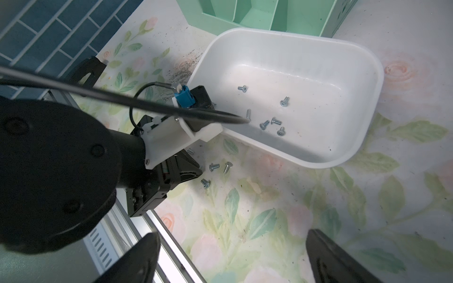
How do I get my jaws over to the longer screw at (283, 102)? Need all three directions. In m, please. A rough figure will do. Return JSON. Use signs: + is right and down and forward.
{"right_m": 0.09, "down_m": -0.03, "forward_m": 0.21}
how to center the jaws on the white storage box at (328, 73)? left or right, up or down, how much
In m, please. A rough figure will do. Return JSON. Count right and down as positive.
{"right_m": 0.15, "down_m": -0.07}
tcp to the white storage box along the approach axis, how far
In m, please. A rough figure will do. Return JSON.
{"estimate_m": 0.21}
